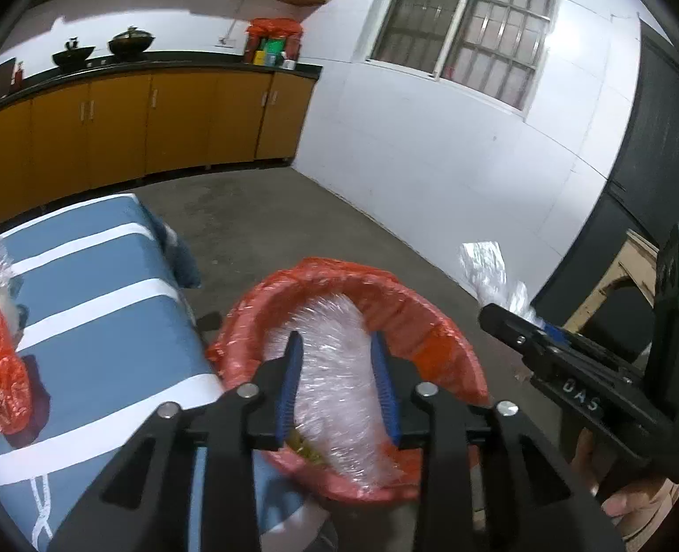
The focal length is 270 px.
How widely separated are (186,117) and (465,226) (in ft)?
5.545

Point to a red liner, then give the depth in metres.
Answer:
[427,311], 0.349 metres

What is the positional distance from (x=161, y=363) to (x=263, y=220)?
1.233 meters

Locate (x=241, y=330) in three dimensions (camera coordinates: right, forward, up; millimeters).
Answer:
(-89, 231, -50)

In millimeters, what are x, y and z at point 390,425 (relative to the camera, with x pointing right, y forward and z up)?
(16, 75, -47)

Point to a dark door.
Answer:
[647,161]

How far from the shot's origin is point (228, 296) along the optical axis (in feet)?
2.956

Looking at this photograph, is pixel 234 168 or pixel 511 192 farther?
pixel 234 168

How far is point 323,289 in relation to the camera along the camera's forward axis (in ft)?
1.100

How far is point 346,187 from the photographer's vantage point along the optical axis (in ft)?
5.732

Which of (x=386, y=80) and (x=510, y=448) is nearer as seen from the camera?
(x=510, y=448)

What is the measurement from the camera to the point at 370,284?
0.357 meters

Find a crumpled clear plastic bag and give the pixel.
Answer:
(489,267)

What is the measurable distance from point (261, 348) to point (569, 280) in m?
1.512

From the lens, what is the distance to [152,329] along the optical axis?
201 mm

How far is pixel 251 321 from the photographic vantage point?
0.800 ft

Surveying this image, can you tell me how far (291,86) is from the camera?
60.00 inches

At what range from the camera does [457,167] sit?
47.45 inches

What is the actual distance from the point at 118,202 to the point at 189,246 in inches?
30.17

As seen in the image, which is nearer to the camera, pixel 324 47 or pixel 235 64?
pixel 235 64
